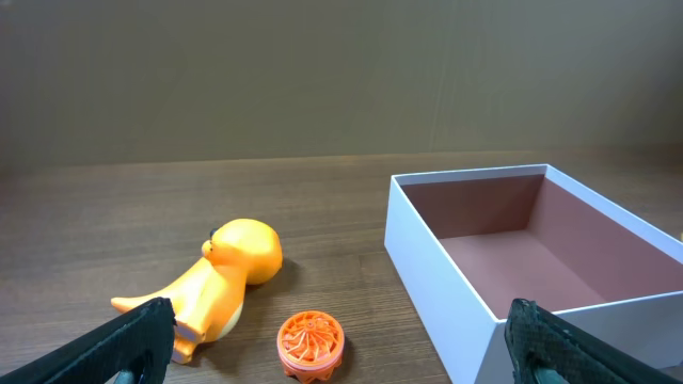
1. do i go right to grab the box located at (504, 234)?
yes
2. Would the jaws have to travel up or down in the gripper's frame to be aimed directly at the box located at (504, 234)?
down
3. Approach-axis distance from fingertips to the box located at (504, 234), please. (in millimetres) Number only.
293
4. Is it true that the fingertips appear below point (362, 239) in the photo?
yes
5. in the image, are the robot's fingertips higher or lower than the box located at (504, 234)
lower
